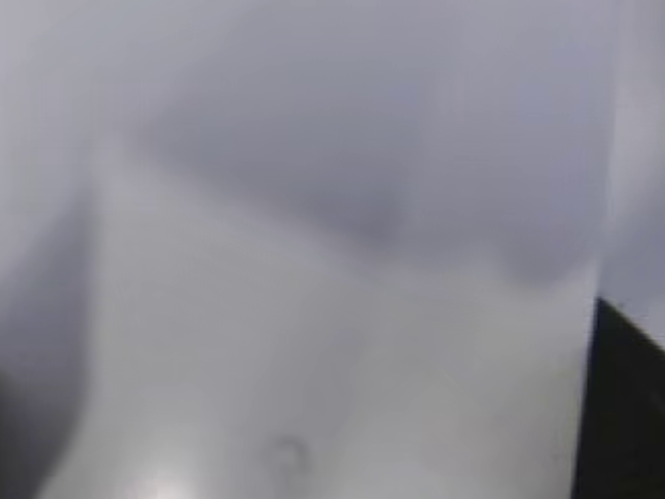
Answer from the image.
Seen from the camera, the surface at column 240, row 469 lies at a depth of 0.105 m.
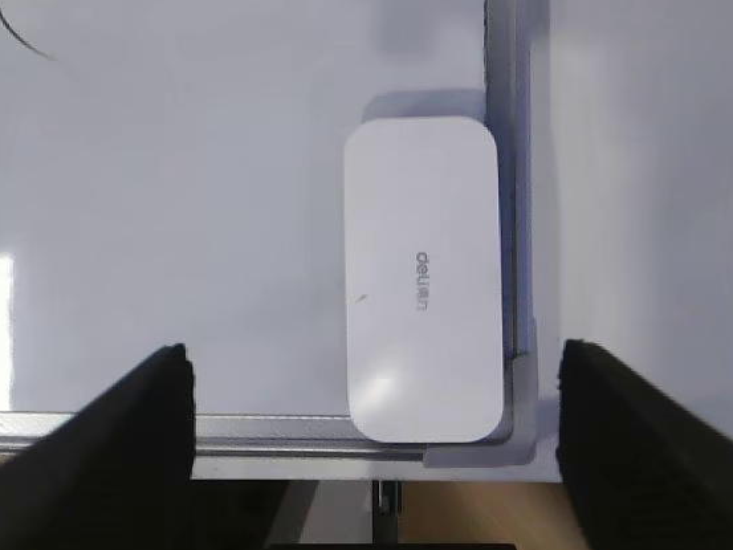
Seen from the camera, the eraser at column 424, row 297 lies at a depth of 0.262 m.
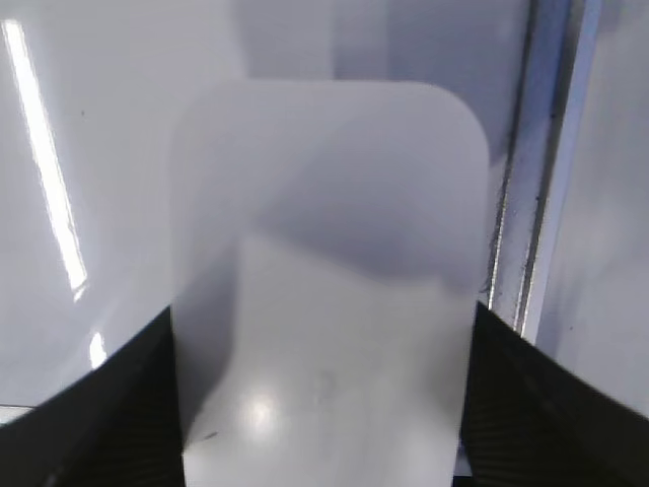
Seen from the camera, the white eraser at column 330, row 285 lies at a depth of 0.096 m.
